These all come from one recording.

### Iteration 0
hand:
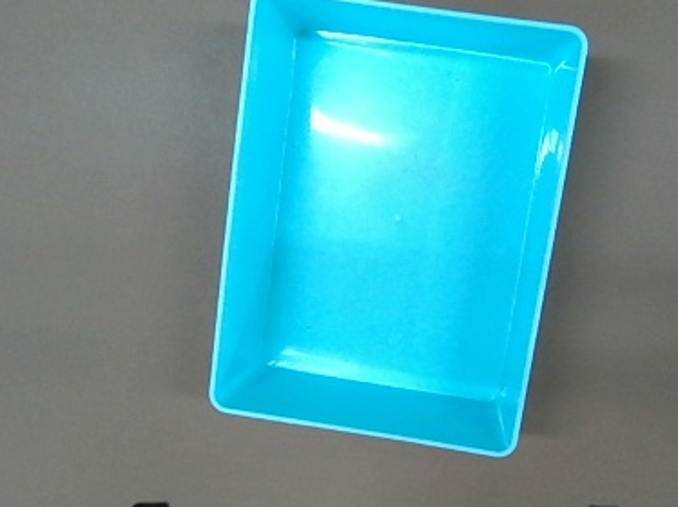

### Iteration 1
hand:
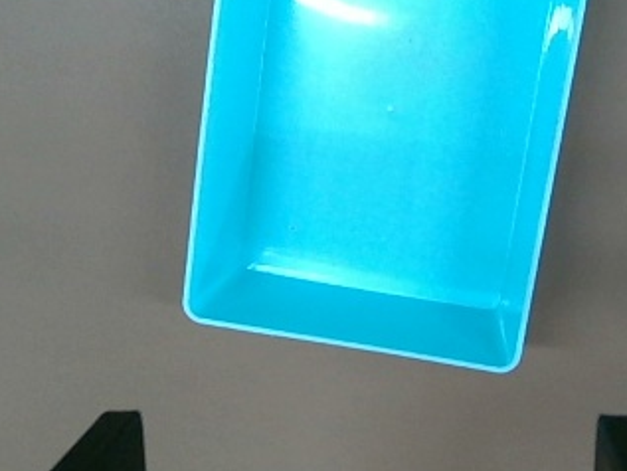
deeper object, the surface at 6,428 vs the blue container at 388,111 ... the surface at 6,428
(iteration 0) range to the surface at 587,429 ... 607 millimetres
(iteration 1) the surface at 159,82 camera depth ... 630 millimetres
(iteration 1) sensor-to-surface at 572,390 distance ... 631 millimetres
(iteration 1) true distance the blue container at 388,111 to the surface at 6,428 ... 439 millimetres
